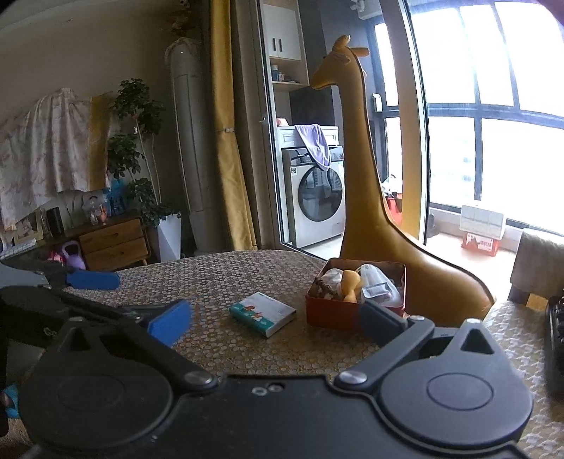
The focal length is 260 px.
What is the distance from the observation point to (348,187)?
0.916m

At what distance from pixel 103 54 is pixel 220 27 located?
1028mm

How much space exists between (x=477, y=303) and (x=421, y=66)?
87.5 cm

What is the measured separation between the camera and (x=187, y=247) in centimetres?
208.9

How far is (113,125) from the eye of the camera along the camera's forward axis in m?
1.576

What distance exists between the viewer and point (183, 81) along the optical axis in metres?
1.564

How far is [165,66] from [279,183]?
1.396 m

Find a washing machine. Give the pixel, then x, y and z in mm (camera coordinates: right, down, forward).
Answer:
(317, 198), at (326, -347, 2098)

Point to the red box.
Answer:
[328,318]

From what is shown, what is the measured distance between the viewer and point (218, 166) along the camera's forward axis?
5.655 ft

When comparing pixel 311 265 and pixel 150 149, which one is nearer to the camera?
pixel 311 265

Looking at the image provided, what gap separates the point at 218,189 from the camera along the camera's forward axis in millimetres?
1827

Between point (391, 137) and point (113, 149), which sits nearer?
point (113, 149)

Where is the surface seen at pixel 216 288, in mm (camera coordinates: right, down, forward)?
(-150, 117, 633)

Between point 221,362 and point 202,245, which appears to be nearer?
point 221,362

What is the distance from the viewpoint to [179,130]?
1714 mm

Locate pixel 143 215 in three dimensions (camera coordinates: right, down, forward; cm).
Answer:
(-97.2, -18.8, 172.7)

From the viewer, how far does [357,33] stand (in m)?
2.019

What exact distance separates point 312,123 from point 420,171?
1683mm
